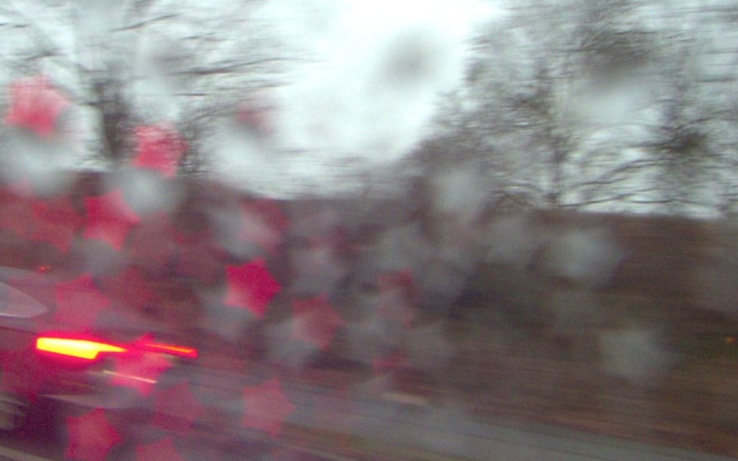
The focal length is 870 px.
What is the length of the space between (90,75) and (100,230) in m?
4.39

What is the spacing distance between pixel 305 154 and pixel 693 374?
8.09 m

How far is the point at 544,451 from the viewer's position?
9.20 metres

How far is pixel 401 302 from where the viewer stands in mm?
13807

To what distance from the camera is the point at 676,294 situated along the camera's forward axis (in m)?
13.1

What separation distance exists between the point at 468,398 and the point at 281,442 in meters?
4.06

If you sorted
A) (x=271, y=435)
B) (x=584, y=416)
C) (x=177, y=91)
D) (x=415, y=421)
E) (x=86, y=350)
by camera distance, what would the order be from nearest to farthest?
(x=86, y=350)
(x=271, y=435)
(x=415, y=421)
(x=584, y=416)
(x=177, y=91)

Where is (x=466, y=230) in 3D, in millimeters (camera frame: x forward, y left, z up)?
(13928, -1480, -13)

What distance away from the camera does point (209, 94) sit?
20734 millimetres

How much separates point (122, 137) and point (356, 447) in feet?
37.2

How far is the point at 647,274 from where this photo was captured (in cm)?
1378

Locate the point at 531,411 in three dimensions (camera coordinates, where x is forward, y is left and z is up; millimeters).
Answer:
(11209, -2017, -2208)

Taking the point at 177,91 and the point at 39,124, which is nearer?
the point at 177,91

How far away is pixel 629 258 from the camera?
1499 cm

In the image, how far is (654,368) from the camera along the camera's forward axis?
11769mm

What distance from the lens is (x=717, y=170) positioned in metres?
33.5

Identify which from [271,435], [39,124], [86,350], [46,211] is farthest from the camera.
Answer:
[39,124]

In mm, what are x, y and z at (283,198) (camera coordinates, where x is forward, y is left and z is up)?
(17791, 1779, 646)

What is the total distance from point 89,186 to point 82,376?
50.2 feet

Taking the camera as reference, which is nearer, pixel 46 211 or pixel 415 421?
pixel 415 421

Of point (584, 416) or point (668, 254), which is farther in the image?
point (668, 254)

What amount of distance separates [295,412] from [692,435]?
15.0 feet

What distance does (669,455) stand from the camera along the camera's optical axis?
1013 cm
